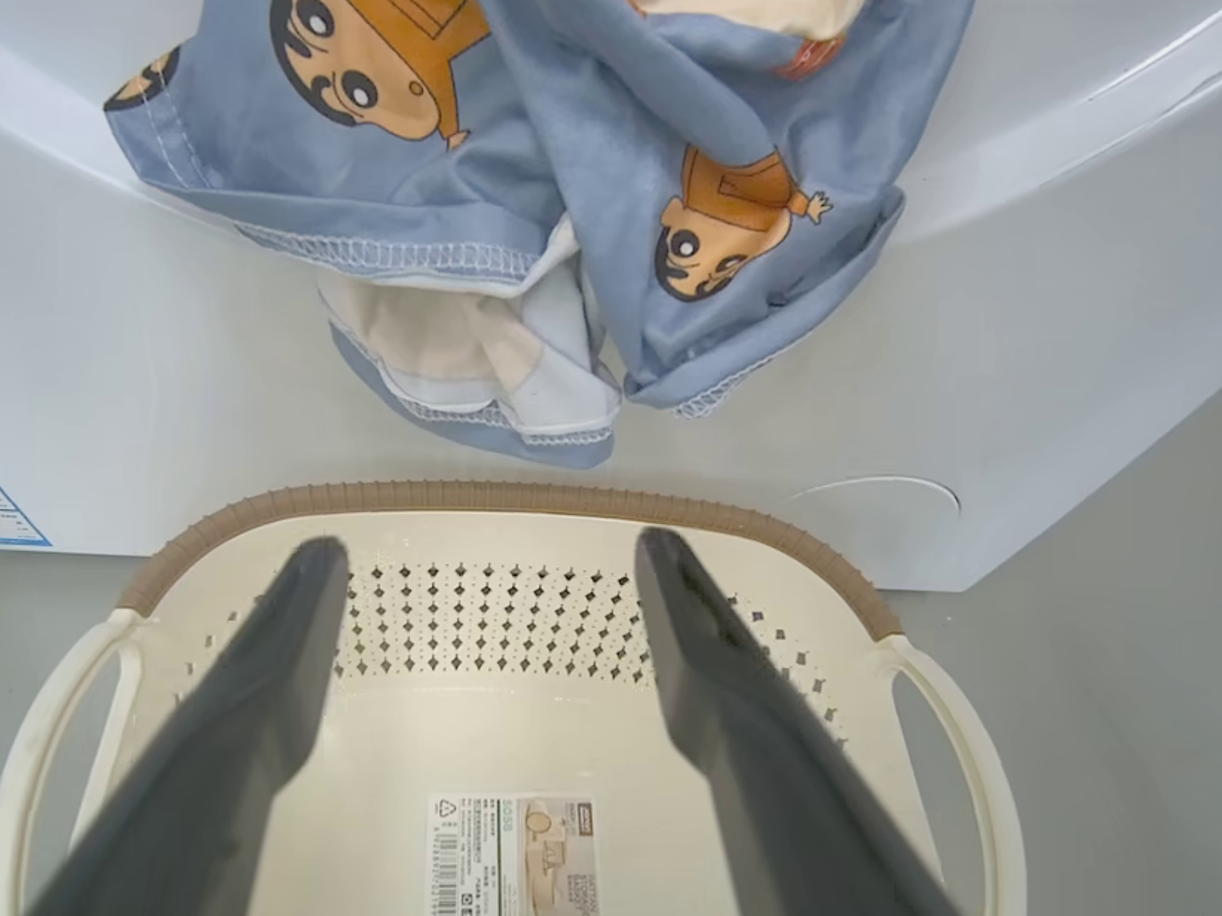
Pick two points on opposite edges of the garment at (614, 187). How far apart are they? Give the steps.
Physical size ≈ 17.4 cm
Edge pixels: (162, 187), (894, 187)
Size in pixels = 894 − 162 = 732 px
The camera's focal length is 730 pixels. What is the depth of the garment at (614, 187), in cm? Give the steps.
Depth = focal length × physical size ÷ size in pixels = 730 × 17.4 ÷ 732 = 17.4 cm
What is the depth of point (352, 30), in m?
0.162
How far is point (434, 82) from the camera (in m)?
0.166
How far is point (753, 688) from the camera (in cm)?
7.4
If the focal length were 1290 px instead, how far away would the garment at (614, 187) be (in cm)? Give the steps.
Depth = focal length × physical size ÷ size in pixels = 1290 × 17.4 ÷ 732 = 30.7 cm
